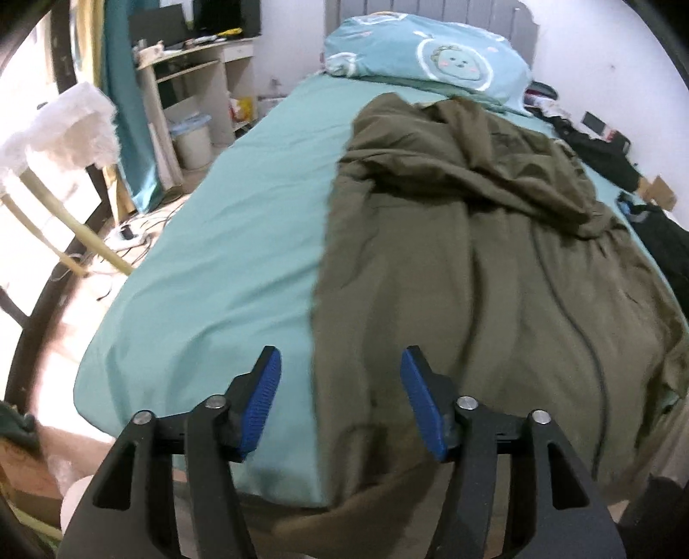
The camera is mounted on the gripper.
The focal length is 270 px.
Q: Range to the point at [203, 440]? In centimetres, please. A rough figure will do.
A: Roughly 5 centimetres
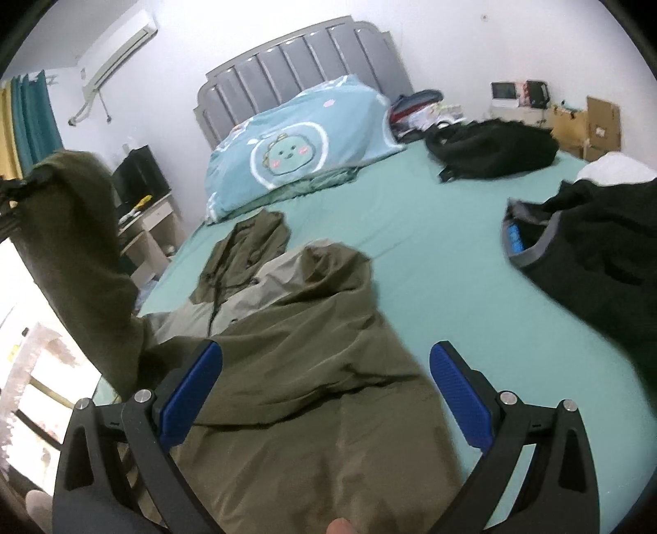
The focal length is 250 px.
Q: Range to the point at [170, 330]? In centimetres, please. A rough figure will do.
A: Roughly 44 centimetres
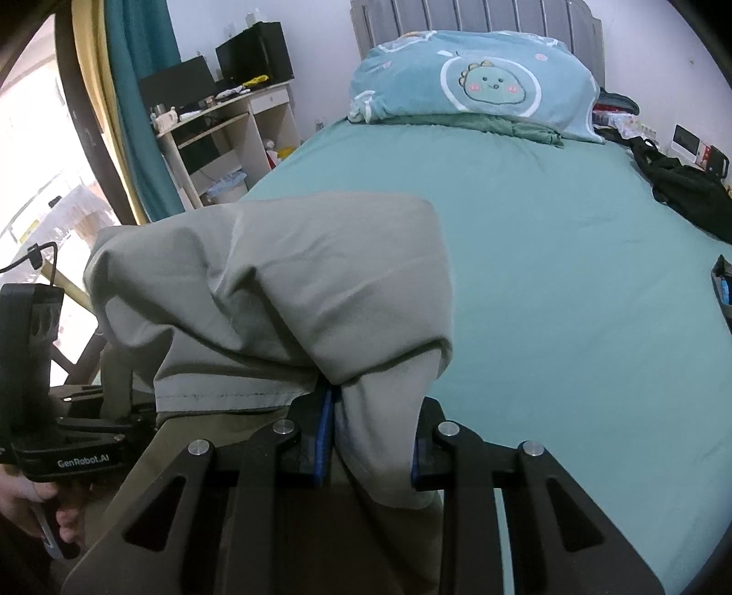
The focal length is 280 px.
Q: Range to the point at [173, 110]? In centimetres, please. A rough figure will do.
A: Roughly 79 centimetres
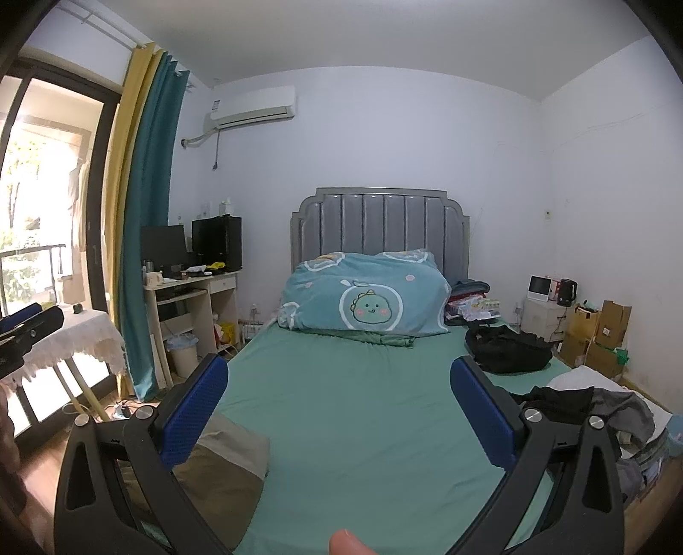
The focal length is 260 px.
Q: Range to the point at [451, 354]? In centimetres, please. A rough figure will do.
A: Roughly 105 centimetres
